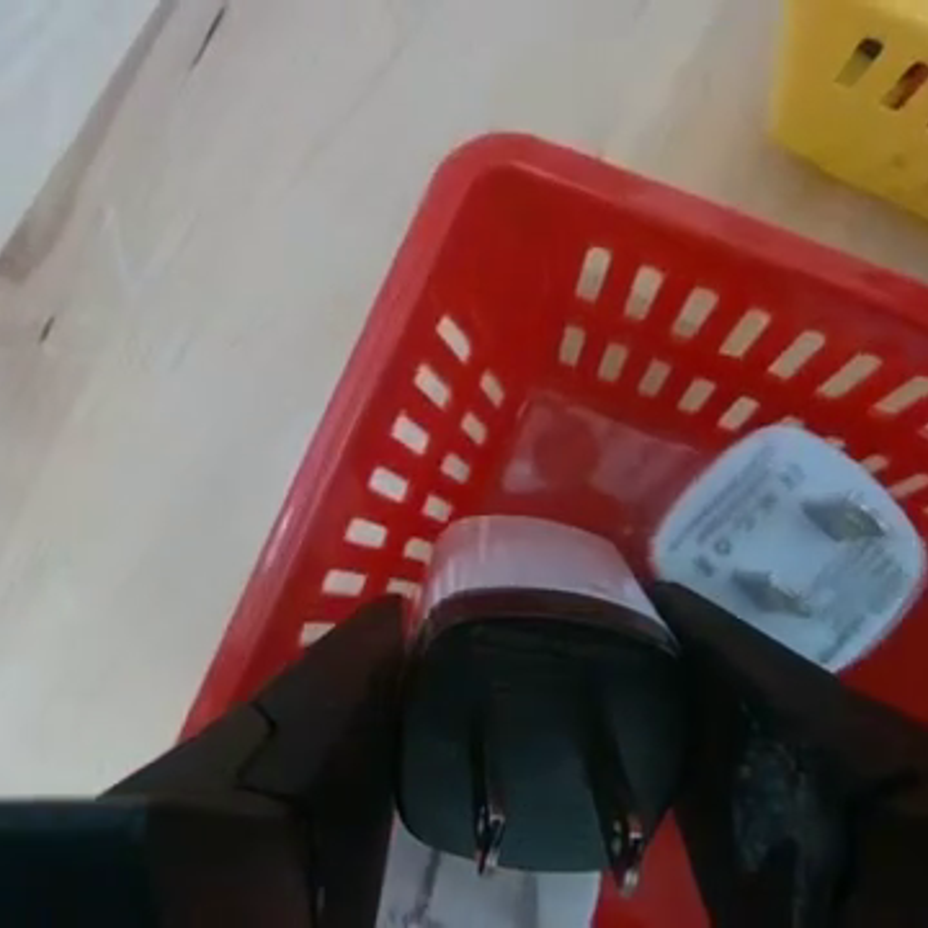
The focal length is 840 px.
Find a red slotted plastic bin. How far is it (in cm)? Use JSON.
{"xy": [398, 439], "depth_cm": 10.8}
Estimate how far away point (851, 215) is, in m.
0.146
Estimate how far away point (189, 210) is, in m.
0.158
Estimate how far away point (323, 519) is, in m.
0.095
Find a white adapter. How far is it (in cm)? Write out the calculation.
Pixel: (790, 537)
Opposite edges: (695, 483), (914, 602)
Span in pixels = √((914 - 695)² + (602 - 483)²) = 249 px
True span ≈ 3.1 cm
Distance = focal length · true span / span in pixels = 840 · 3.1 / 249 = 10.5 cm
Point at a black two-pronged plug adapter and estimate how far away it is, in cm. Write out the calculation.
Pixel: (532, 710)
Opposite edges: (402, 687), (680, 704)
Span in pixels = √((680 - 402)² + (704 - 687)²) = 279 px
True span ≈ 2.9 cm
Distance = focal length · true span / span in pixels = 840 · 2.9 / 279 = 8.7 cm
